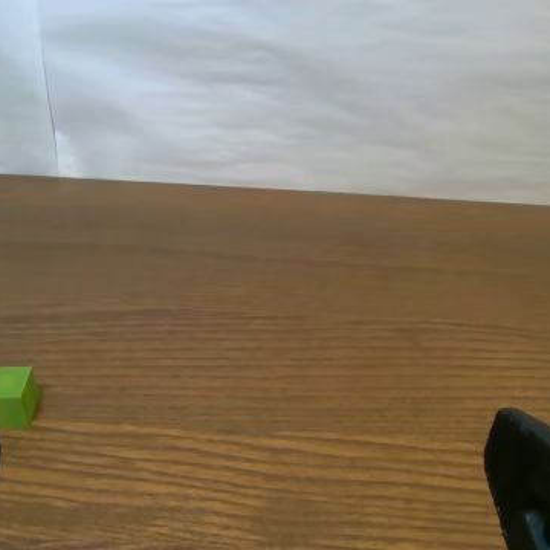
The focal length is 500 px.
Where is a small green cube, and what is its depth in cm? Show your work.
Position in the image: (8, 388)
Edge pixels: (7, 367), (7, 427)
Apparent span = 427 − 367 = 60 px
Real span ≈ 3.5 cm
Depth = focal length × real span ÷ apparent span = 500 × 3.5 ÷ 60 = 29.2 cm
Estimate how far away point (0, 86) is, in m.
0.58
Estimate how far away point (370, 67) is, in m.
0.56
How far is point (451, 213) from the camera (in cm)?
60.5
